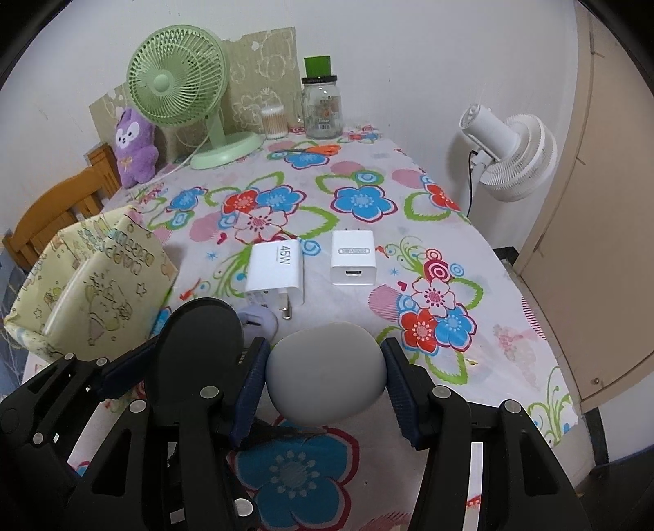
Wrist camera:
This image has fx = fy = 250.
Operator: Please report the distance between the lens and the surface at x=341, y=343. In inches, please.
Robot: About 4.2 in.
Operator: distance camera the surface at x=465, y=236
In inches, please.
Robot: Roughly 9.8 in from the viewpoint.
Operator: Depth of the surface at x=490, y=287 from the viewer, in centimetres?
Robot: Roughly 20.2 cm from the viewpoint.
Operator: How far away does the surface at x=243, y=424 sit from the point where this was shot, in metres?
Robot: 0.074 m, roughly.
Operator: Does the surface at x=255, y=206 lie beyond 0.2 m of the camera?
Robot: Yes
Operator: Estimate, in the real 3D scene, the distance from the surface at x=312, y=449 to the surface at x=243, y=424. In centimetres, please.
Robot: ~8.7 cm
